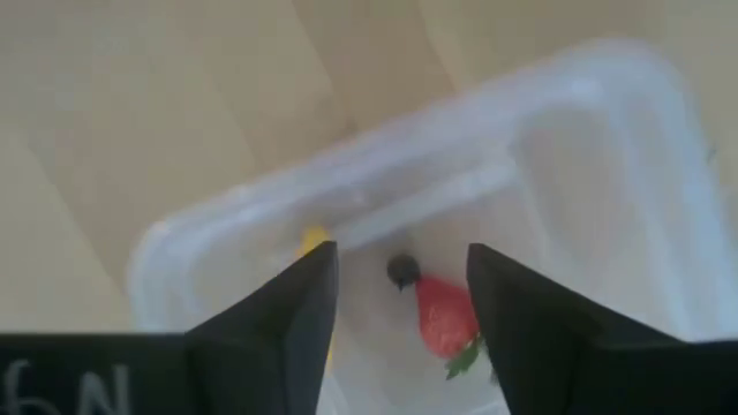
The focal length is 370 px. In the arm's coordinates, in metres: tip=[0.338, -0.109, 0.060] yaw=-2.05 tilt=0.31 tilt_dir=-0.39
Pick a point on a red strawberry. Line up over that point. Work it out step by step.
Red strawberry: at (444, 317)
Where the gripper would land: (394, 237)
Offset right in the picture ≈ 0.022 m
Offset up in the picture ≈ -0.035 m
Picture right, in the arm's axes = (cos(yaw), sin(yaw)) = (cos(-2.05), sin(-2.05)) = (-0.461, -0.887)
Picture up, in the arm's axes = (-sin(yaw), cos(yaw)) = (0.887, -0.461)
Move = offset right * picture right + offset up * picture up = 0.022 * (-0.461, -0.887) + (-0.035) * (0.887, -0.461) = (-0.041, -0.003) m
New position = tip + move = (0.338, -0.109) + (-0.041, -0.003) = (0.297, -0.112) m
Distance to move = sqrt((-0.041)^2 + (-0.003)^2) = 0.041 m
Lined up to begin with (within 0.02 m)? 0.041 >= 0.02, so no
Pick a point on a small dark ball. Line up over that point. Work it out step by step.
Small dark ball: at (403, 271)
Where the gripper would land: (394, 237)
Offset right in the picture ≈ 0.004 m
Offset up in the picture ≈ -0.016 m
Picture right, in the arm's axes = (cos(yaw), sin(yaw)) = (cos(-2.05), sin(-2.05)) = (-0.461, -0.887)
Picture up, in the arm's axes = (-sin(yaw), cos(yaw)) = (0.887, -0.461)
Move = offset right * picture right + offset up * picture up = 0.004 * (-0.461, -0.887) + (-0.016) * (0.887, -0.461) = (-0.016, 0.004) m
New position = tip + move = (0.338, -0.109) + (-0.016, 0.004) = (0.322, -0.105) m
Distance to move = sqrt((-0.016)^2 + 0.004^2) = 0.016 m
Lined up to begin with (within 0.02 m)? 0.016 < 0.02, so yes
